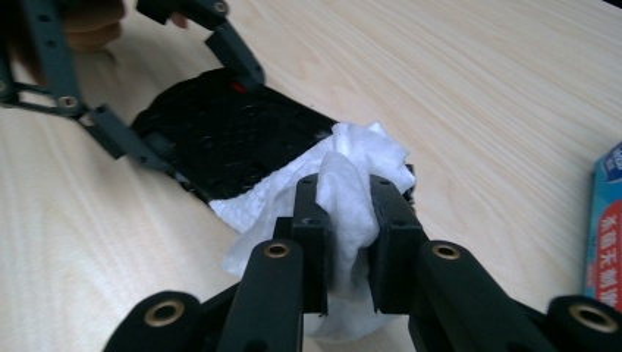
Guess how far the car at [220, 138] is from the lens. Roughly 17.5 cm from the viewpoint.
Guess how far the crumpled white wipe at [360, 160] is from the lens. Roughly 9.1 cm from the viewpoint.
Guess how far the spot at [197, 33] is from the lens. Roughly 25.1 cm from the viewpoint.
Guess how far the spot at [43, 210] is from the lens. Roughly 15.3 cm from the viewpoint.
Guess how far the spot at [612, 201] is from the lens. Roughly 15.1 cm from the viewpoint.
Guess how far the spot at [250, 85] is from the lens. Roughly 19.5 cm from the viewpoint.
